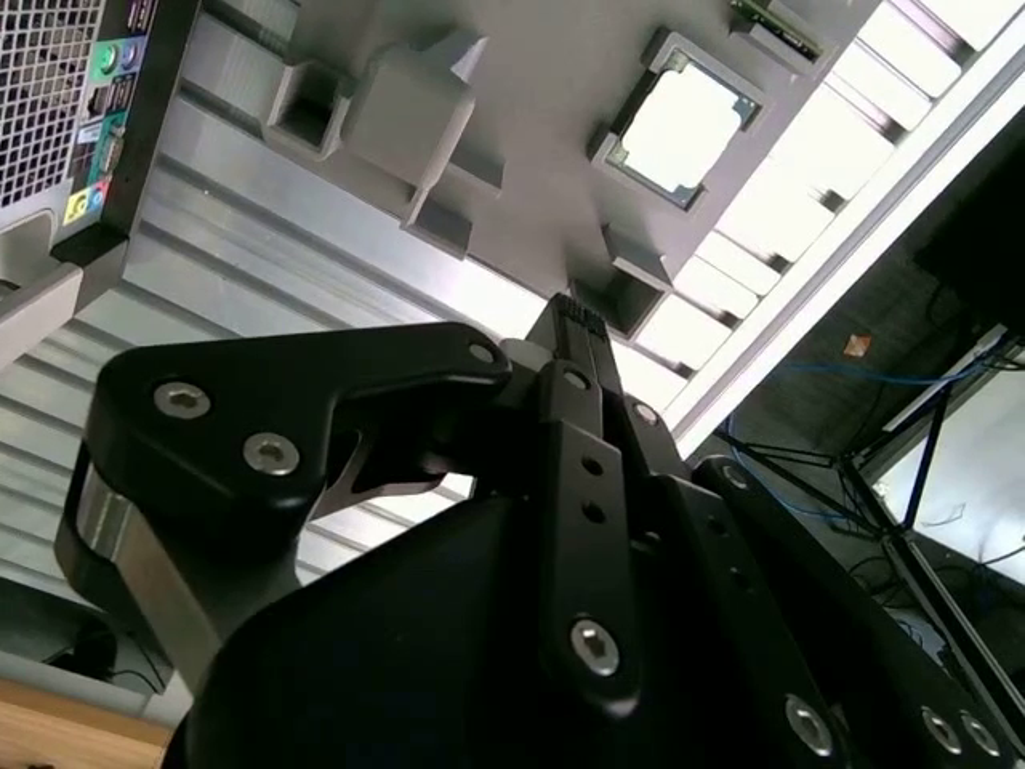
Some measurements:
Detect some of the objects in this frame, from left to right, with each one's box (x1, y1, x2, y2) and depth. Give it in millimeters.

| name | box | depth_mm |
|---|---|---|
| black metal frame | [58, 296, 1014, 769] | 71 |
| black metal frame | [716, 381, 1025, 755] | 955 |

